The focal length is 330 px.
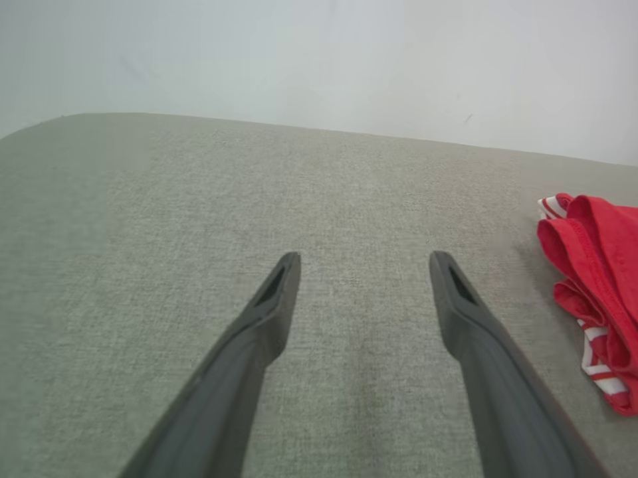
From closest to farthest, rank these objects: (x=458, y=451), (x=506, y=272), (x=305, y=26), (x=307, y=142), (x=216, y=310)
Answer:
(x=458, y=451)
(x=216, y=310)
(x=506, y=272)
(x=307, y=142)
(x=305, y=26)

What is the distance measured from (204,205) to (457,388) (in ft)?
0.646

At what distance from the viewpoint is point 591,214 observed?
0.614ft

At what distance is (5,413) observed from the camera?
0.437 feet

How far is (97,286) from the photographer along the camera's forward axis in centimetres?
18.0

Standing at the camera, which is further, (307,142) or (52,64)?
(52,64)

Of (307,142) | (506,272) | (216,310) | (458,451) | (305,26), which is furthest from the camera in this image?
(305,26)

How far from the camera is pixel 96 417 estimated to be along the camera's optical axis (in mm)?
134

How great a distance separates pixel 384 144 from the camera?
0.369 m

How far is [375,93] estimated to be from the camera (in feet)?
1.821

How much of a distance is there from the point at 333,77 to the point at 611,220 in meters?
0.472

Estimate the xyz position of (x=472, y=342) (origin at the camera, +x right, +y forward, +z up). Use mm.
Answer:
(36, 72, -25)

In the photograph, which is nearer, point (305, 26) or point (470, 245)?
point (470, 245)

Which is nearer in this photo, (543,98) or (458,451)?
(458,451)

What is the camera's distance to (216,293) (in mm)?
179

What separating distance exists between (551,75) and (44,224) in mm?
711

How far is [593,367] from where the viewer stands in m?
0.147

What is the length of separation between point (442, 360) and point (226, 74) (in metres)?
0.546

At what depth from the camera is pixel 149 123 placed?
362 mm

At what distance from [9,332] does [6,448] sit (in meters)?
0.055

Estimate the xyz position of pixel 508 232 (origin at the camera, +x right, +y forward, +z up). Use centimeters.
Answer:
(14.8, 23.7, 0.6)

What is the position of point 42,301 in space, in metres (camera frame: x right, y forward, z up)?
(-0.138, 0.171, -0.031)

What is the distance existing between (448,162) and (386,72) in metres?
0.279
